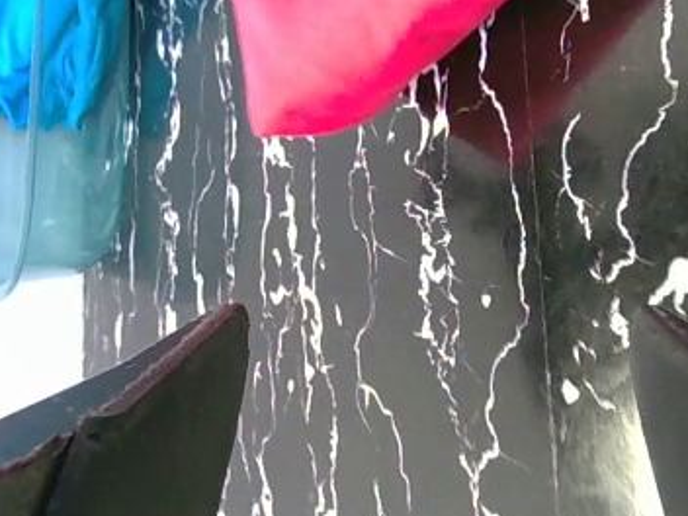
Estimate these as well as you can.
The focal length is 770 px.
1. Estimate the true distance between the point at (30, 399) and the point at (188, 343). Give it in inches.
27.7 inches
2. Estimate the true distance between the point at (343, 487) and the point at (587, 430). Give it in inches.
5.9 inches
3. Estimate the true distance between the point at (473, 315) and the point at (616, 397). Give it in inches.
2.7 inches
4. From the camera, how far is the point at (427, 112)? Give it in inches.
12.1 inches
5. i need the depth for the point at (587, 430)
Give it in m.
0.232 meters
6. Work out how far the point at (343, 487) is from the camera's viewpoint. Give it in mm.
353 millimeters
